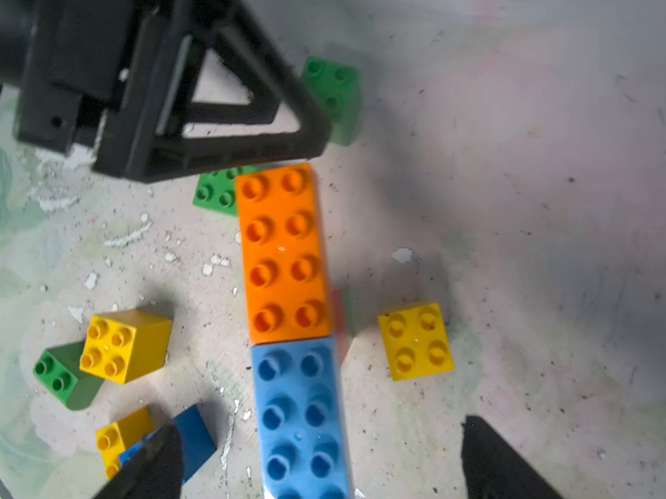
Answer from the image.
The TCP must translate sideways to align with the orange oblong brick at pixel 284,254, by 1.2 centimetres to the left.
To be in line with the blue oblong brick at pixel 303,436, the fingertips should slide 0.4 centimetres to the left.
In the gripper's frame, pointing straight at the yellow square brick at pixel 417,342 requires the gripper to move down.
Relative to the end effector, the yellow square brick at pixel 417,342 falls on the right.
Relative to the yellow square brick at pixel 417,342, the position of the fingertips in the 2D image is lower.
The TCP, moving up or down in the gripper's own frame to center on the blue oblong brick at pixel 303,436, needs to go 3.3 centimetres down.
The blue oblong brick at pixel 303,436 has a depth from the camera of 13.1 centimetres.
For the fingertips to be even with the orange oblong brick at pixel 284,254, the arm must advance 5.8 centimetres.
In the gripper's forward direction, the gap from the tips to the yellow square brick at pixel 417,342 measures 7.9 centimetres.
